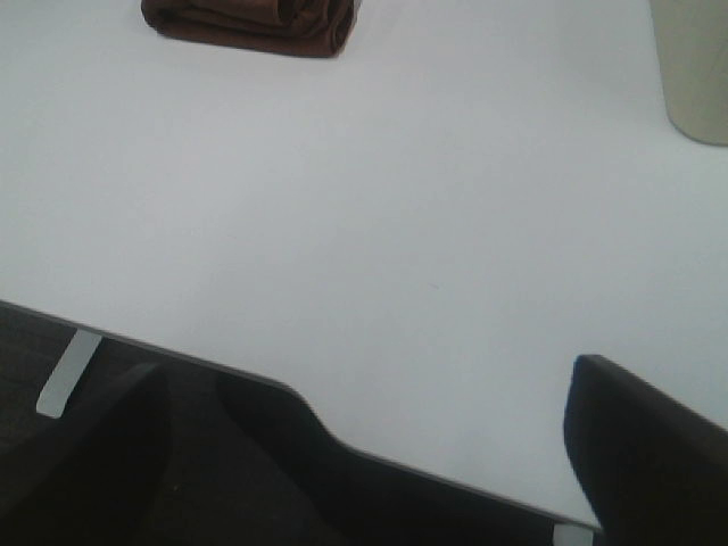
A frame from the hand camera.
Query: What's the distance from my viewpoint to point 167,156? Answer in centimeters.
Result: 46.4 centimeters
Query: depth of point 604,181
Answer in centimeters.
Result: 41.9 centimeters
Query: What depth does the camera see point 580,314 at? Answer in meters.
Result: 0.370 meters
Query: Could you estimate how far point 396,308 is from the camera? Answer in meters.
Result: 0.382 meters
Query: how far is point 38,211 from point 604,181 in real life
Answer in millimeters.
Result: 430 millimeters
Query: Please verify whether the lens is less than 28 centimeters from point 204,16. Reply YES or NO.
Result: NO
